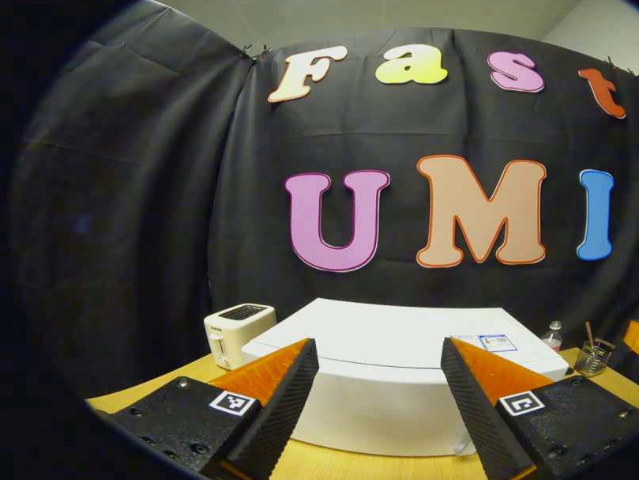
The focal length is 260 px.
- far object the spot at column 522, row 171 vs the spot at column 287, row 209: The spot at column 287, row 209.
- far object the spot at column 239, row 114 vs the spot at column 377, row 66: The spot at column 239, row 114.
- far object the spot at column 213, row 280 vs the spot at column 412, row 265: The spot at column 213, row 280.
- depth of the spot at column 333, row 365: 10 in.
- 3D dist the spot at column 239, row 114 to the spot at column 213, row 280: 27 in.
